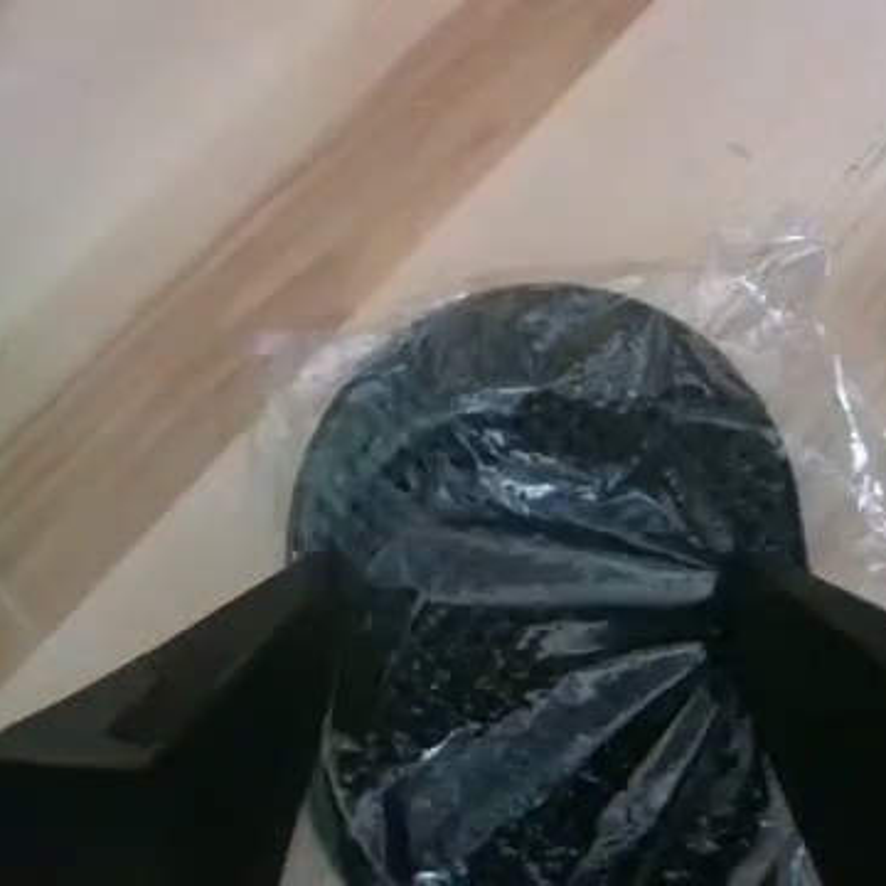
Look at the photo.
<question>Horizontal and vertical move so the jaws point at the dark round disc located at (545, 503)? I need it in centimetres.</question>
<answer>The offset is 0.1 cm to the left and 1.5 cm up.</answer>
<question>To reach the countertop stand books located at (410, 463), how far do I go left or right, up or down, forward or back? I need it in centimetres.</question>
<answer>I'd need a view that shows the countertop stand books, and this one doesn't.</answer>
